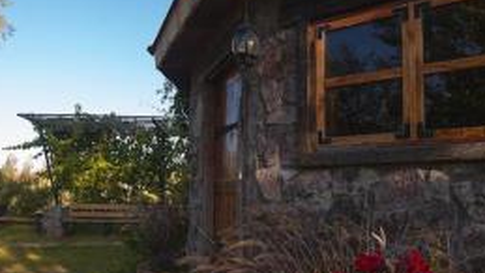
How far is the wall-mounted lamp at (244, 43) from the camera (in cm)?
350.5
